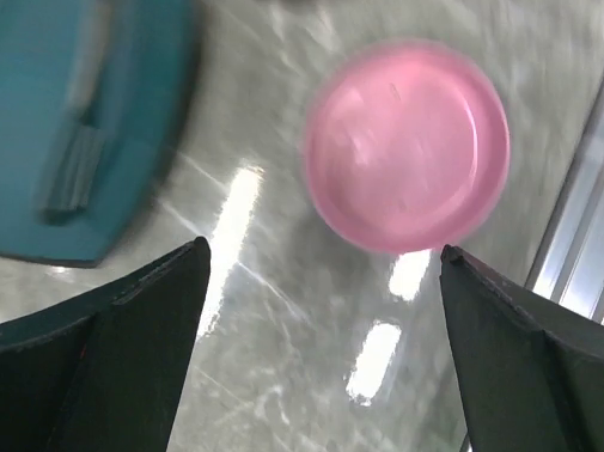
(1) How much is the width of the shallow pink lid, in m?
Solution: 0.110 meters.
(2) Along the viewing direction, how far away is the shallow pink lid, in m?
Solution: 0.269 meters.
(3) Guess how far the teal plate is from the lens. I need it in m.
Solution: 0.253 meters.
